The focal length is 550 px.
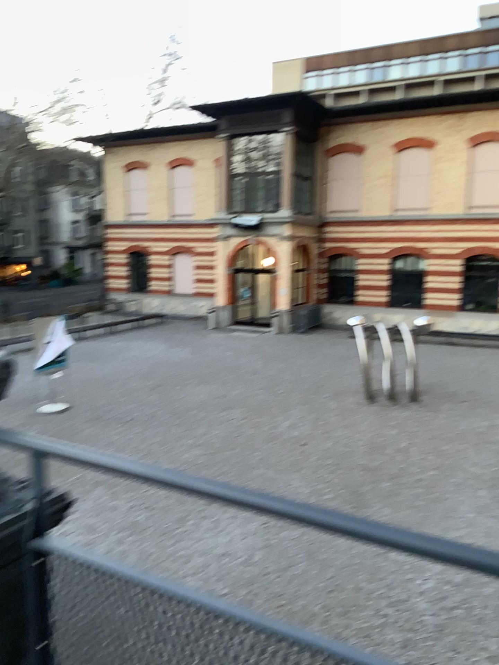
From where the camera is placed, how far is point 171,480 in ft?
3.13

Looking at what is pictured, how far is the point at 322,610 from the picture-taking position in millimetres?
887

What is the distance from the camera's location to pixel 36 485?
4.51 ft

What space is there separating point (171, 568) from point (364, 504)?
17.1 inches

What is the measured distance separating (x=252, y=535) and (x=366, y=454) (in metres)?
0.25

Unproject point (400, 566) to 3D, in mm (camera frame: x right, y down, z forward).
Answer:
(221, 351, 798)

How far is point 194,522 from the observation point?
1008 millimetres

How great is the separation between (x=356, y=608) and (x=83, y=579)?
0.54 meters

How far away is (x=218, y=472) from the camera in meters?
0.96

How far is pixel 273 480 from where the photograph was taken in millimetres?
934

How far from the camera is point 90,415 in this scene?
124cm

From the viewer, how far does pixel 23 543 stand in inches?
51.6

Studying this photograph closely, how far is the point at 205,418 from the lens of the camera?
119 centimetres

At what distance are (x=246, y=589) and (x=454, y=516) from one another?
15.8 inches

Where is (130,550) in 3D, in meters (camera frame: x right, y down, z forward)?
(-0.24, 0.46, 1.12)

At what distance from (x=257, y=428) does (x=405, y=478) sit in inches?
13.4

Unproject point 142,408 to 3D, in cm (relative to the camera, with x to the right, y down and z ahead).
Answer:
(-25, 19, 129)
